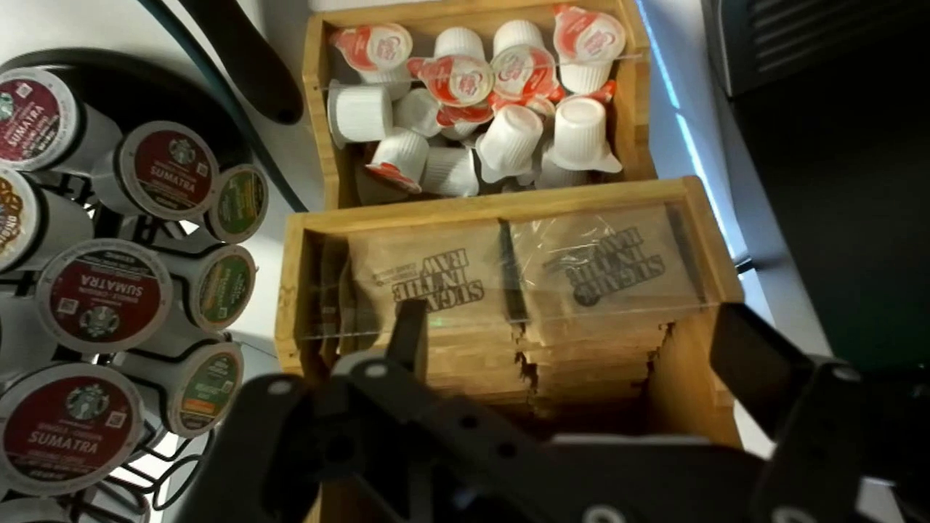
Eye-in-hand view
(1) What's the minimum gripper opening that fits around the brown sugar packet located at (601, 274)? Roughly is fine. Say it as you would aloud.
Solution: Seven centimetres
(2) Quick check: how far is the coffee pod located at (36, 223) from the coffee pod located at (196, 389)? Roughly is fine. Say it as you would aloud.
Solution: Ten centimetres
